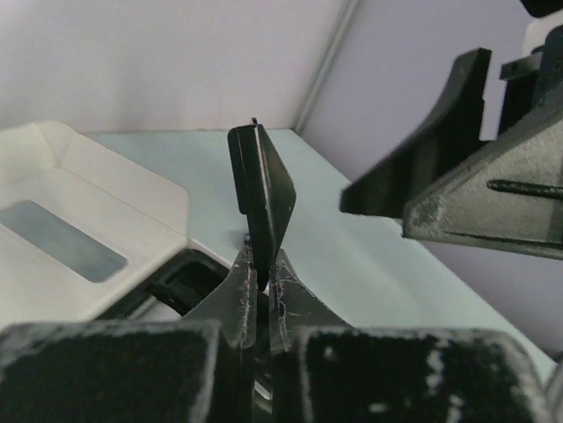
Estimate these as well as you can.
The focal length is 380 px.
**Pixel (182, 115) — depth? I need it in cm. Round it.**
Close to 74 cm.

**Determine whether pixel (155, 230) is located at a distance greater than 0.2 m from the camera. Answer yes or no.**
Yes.

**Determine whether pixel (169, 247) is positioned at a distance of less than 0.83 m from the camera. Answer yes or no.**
Yes.

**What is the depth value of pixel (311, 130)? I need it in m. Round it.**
Estimated at 0.96 m.

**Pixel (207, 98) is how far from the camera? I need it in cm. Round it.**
About 75 cm from the camera.

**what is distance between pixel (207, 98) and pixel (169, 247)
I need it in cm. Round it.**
Somewhere around 43 cm.

